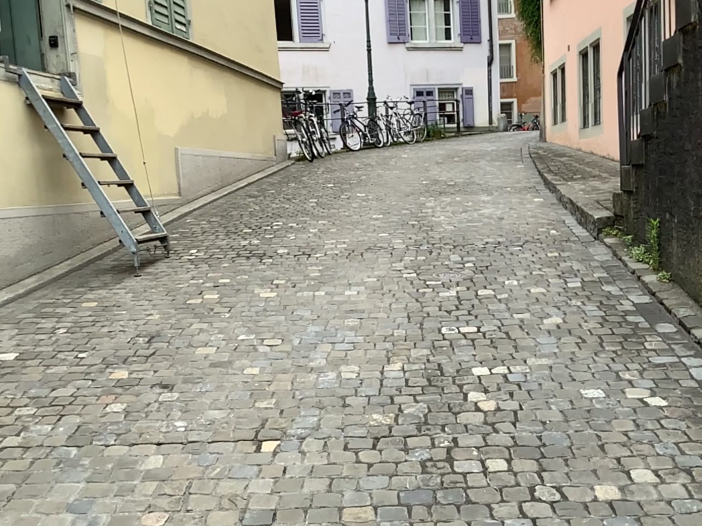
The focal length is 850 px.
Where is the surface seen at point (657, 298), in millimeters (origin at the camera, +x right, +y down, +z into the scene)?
(1764, 203, 4839)

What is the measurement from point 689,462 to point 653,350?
3.80ft

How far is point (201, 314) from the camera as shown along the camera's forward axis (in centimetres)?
496

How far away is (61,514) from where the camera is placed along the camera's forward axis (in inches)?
110

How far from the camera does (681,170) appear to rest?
15.3 ft

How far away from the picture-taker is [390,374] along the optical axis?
3.90 m

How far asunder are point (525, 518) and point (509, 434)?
24.0 inches

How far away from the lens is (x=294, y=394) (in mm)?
3721

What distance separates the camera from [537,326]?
4.48 metres

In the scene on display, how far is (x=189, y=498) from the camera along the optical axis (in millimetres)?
2860

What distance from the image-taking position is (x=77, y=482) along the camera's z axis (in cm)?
301

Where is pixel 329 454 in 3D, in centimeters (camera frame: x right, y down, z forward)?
(-8, 70, 314)

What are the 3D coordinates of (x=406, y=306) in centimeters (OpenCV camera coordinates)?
(32, 25, 491)

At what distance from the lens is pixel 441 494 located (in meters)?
2.82
